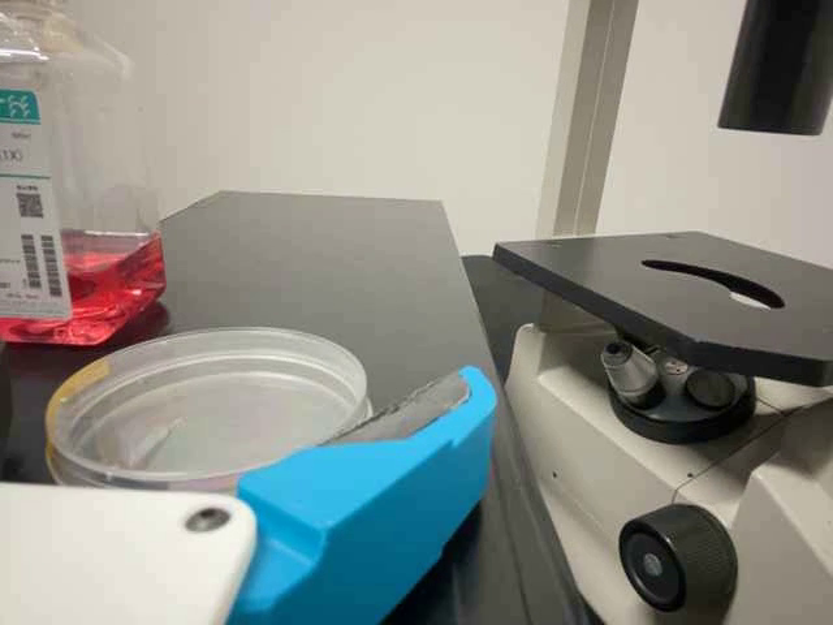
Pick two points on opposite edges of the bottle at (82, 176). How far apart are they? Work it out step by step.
Real size ≈ 13.3 cm
Opposite edges: (82, 30), (82, 344)
Size in the image = 344 − 30 = 314 px
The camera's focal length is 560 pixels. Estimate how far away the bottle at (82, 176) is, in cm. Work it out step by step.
Distance from the camera = focal length × real size ÷ size in the image = 560 × 13.3 ÷ 314 = 23.7 cm
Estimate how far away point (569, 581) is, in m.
0.14
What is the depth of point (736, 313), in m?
0.26
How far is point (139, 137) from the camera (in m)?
0.27
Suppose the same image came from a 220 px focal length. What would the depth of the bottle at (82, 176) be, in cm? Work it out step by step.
Distance from the camera = focal length × real size ÷ size in the image = 220 × 13.3 ÷ 314 = 9.3 cm
